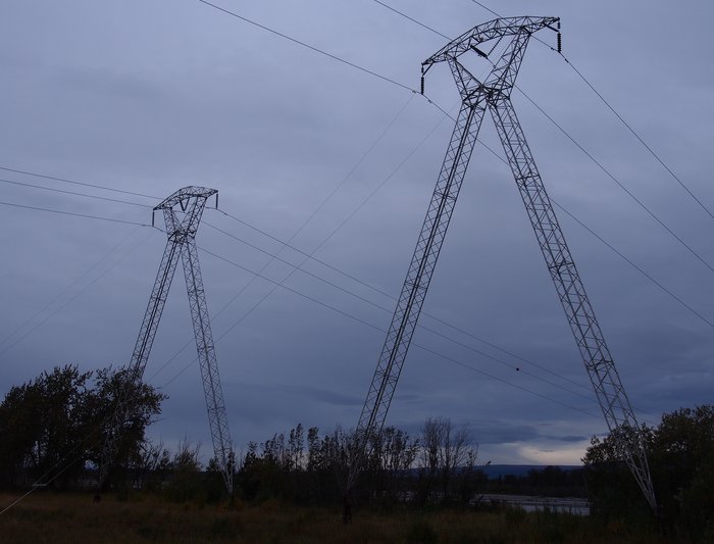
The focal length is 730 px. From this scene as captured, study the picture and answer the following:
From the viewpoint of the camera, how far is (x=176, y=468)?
6462cm

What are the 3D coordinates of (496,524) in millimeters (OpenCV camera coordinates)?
(6535, 11824, 34062)

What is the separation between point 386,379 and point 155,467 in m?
45.0

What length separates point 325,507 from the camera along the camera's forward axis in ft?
177

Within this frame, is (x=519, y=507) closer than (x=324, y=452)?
Yes

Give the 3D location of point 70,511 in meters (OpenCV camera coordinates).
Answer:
(-16.25, 13.61, 41.22)

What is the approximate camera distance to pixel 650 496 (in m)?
28.8

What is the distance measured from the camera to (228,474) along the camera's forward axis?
54531 mm

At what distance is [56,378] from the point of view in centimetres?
7031

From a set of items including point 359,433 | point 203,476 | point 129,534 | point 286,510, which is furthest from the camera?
point 203,476

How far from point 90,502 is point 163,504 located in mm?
5099

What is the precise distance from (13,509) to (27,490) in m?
25.2

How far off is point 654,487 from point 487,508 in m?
22.8

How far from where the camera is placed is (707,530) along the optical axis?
2383 cm

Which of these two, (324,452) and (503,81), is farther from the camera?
(324,452)

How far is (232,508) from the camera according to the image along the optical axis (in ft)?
163

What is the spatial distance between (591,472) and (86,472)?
52.1 metres

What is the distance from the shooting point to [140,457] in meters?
68.6

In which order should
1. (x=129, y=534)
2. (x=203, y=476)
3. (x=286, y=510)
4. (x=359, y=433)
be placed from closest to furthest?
(x=129, y=534), (x=359, y=433), (x=286, y=510), (x=203, y=476)

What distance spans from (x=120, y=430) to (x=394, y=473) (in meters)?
25.7

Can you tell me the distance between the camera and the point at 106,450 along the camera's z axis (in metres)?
55.2

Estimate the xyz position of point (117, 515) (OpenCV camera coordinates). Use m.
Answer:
(-13.28, 13.53, 40.28)

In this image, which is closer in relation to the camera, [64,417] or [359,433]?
[359,433]
